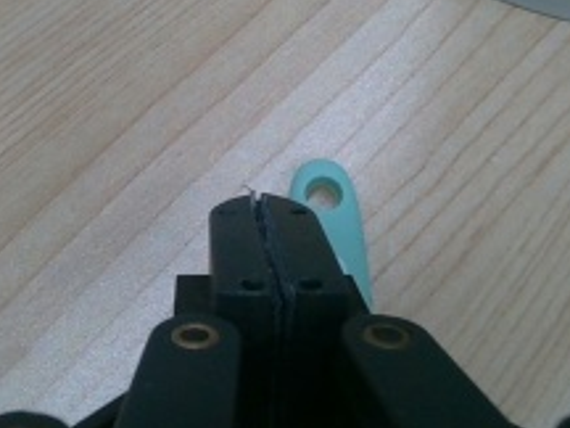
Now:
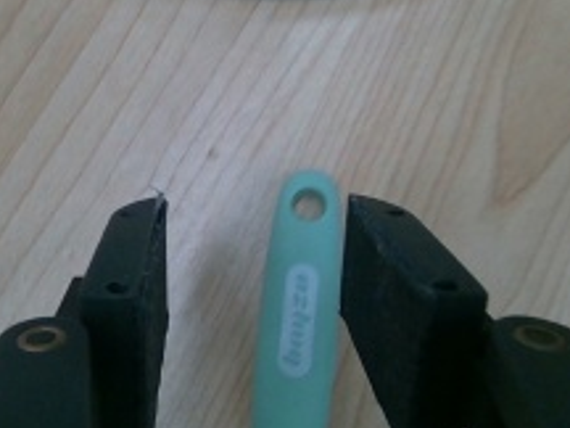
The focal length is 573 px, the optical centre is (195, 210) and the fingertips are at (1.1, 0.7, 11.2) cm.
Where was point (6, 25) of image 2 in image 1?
out of view
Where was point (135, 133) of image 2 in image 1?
[410, 119]
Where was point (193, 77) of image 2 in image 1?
[480, 78]
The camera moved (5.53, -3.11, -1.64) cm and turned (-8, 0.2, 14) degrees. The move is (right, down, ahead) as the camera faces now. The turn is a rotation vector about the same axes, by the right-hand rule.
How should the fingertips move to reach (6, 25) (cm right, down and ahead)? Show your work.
Same point in image 1: out of view, so can't triangulate
Depth by eye ~ 15.2 cm
Right of the camera = (x - centre x) * depth / focal length = (6 - 195) * 15.2 / 573 = -5.0 cm
Down from the camera = (y - centre y) * depth / focal length = (25 - 210) * 15.2 / 573 = -4.9 cm
From the fingertips = (right, down, depth) - fingertips = (-5.0, -4.9, 15.2) - (1.1, 0.7, 11.2) = (-6.1, -5.6, 4.0) cm
Is that point where the fingertips would close? no
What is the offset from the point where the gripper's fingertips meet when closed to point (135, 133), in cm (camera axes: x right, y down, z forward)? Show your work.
Same point in image 1: (410, 119)
Lens distortion: small
Corrected for the turn = (410, 119) rotated by (8, -0.2, -14) degrees = (377, -16)
Parallax in x = 377 - 135 = 242 px
Pixels from centre = 377 - 195 = 182 px
Depth = (focal length * move right - pixels from centre * move ahead) / parallax = (573 * 5.53 - 182 * (-1.64)) / 242 = (3168.69 - (-298.48)) / 242 = 3467.17 / 242 = 14.3 cm
Right of the camera = (x - centre x) * depth / focal length = (135 - 195) * 14.3 / 573 = -1.5 cm
Down from the camera = (y - centre y) * depth / focal length = (133 - 210) * 14.3 / 573 = -1.9 cm
From the fingertips = (right, down, depth) - fingertips = (-1.5, -1.9, 14.3) - (1.1, 0.7, 11.2) = (-2.6, -2.6, 3.1) cm
Is that point where the fingertips would close? no
